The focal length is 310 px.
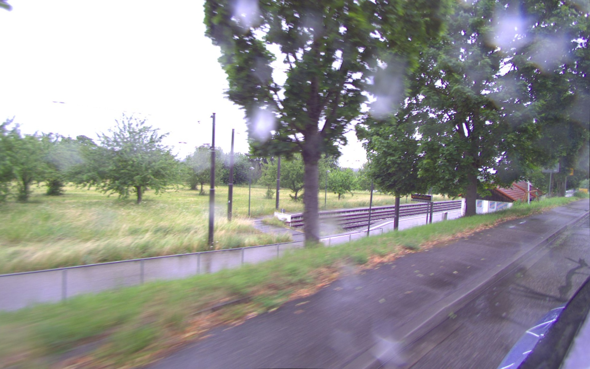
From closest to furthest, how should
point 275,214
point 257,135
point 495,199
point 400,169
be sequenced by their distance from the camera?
point 257,135
point 400,169
point 275,214
point 495,199

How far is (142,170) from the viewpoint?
23.7 metres

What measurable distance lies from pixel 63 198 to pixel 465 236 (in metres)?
40.6

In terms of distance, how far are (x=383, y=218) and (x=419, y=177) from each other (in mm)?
21937

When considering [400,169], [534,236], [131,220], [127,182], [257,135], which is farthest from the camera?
[127,182]

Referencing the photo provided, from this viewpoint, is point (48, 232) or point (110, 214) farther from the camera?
point (110, 214)

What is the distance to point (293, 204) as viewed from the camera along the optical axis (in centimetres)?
3441

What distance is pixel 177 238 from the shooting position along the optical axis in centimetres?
1541

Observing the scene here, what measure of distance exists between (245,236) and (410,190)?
958 centimetres

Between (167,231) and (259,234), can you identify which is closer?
(167,231)

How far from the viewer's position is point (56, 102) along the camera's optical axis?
1368 cm

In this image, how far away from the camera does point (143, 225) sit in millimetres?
19136

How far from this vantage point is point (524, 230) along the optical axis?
799 centimetres

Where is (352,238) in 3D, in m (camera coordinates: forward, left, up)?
(22.37, -4.51, -4.03)

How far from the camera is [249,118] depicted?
6280 millimetres

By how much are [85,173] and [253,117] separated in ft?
79.8

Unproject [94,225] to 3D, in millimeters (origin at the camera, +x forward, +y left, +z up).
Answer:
(18350, 11839, -2584)

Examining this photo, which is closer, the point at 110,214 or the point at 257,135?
the point at 257,135

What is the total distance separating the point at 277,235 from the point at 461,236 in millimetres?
13472

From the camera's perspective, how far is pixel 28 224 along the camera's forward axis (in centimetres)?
1766

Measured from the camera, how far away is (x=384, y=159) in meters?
13.7

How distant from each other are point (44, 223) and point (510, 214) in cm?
2313

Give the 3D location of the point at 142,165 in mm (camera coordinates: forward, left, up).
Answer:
(23254, 11301, 1136)
